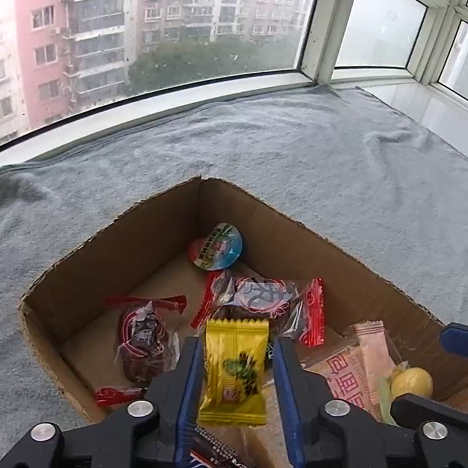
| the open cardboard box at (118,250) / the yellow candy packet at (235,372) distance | 0.13 m. |
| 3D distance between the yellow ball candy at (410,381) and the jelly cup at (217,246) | 0.17 m. |
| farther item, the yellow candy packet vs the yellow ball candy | The yellow ball candy. |
